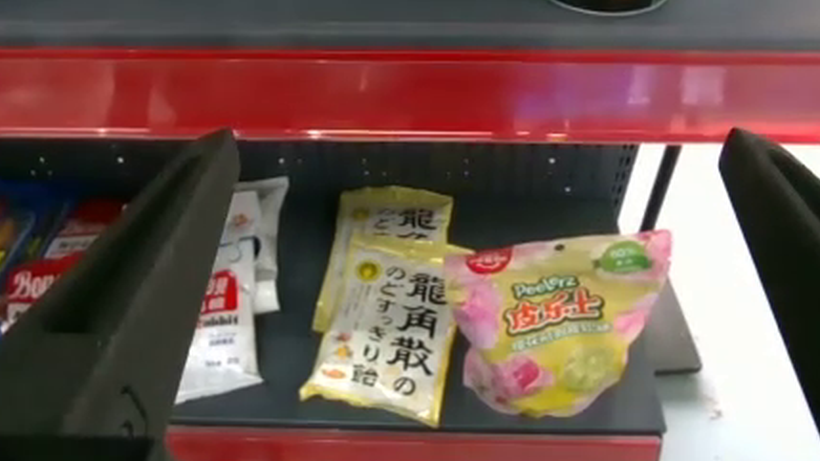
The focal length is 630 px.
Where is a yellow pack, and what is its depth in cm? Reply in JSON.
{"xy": [385, 347], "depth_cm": 60.7}
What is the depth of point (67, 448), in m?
0.062
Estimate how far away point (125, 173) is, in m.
0.766
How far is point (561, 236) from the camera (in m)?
0.735
